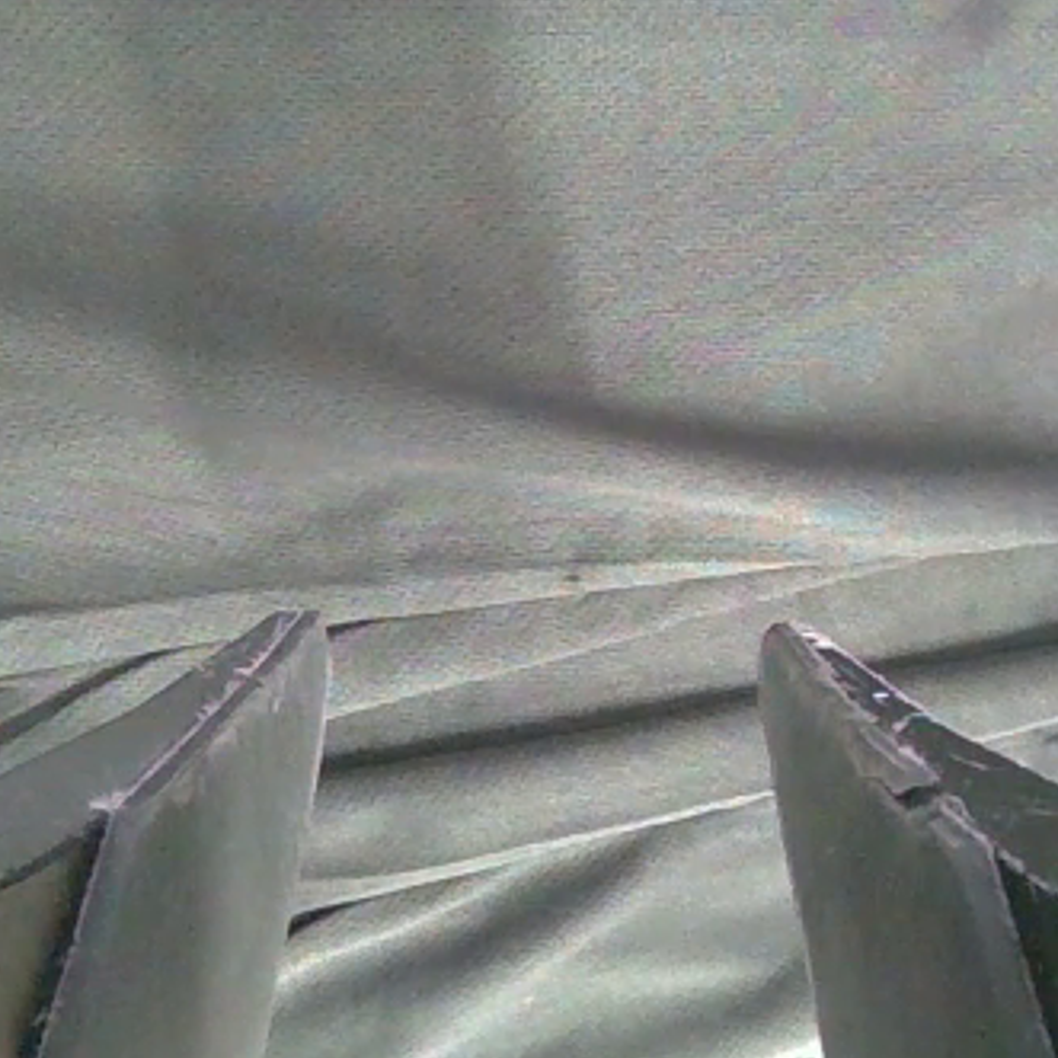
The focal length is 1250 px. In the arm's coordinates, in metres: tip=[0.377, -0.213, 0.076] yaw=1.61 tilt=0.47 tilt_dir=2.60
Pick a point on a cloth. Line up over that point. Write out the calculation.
Cloth: at (1053, 314)
Going straight down, the gripper lands at: (443, 432)
Error right in the picture ≈ 0.109 m
Error up in the picture ≈ 0.014 m
Picture right, in the arm's axes = (cos(yaw), sin(yaw)) = (cos(1.61), sin(1.61)) = (-0.039, 0.999)
Picture up, in the arm's axes = (-sin(yaw), cos(yaw)) = (-0.999, -0.039)
Move = error right × picture right + error up × picture up = 0.109 × (-0.039, 0.999) + 0.014 × (-0.999, -0.039) = (-0.018, 0.108) m
Goal = tip + move = (0.377, -0.213) + (-0.018, 0.108) = (0.359, -0.105) m
Distance to move = √((-0.018)² + 0.108²) = 0.109 m
Already lined up (within 0.02 m)? 0.109 ≥ 0.02, so no
